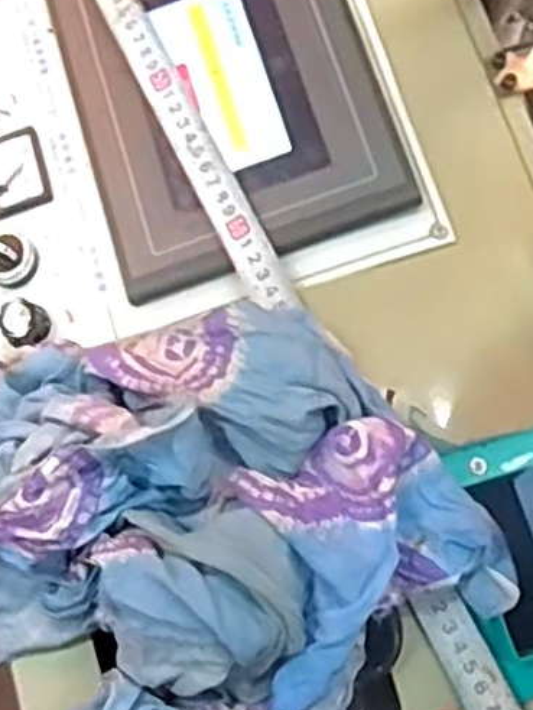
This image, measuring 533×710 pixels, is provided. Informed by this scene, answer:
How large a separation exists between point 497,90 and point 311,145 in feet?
0.351

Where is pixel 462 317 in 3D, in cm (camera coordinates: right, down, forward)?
(10.2, -1.8, 47.0)

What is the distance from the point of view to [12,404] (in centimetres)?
41.4

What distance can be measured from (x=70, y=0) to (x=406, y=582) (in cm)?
38.4

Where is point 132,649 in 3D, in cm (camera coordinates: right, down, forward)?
(-5.6, 12.4, 35.7)

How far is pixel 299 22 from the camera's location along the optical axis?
0.521 m

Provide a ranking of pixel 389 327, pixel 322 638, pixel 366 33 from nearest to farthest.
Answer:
pixel 322 638 < pixel 389 327 < pixel 366 33

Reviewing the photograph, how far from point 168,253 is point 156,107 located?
8.3cm

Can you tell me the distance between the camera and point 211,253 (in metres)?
0.478

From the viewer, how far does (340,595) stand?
1.166ft

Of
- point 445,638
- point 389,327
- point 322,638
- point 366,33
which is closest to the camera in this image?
point 322,638

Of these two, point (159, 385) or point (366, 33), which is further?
point (366, 33)

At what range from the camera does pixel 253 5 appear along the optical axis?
528 millimetres

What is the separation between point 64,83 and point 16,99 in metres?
0.029

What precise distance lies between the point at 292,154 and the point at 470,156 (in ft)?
0.311

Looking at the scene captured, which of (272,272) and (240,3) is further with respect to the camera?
(240,3)

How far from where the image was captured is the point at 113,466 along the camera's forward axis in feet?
1.220

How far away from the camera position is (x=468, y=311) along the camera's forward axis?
0.471 m

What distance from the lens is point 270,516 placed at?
1.180 feet

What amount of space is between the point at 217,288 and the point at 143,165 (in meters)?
0.083

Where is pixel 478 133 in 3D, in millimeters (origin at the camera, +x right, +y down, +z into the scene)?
(114, -117, 500)

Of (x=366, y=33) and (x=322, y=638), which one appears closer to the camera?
(x=322, y=638)

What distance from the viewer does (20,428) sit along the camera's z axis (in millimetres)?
389
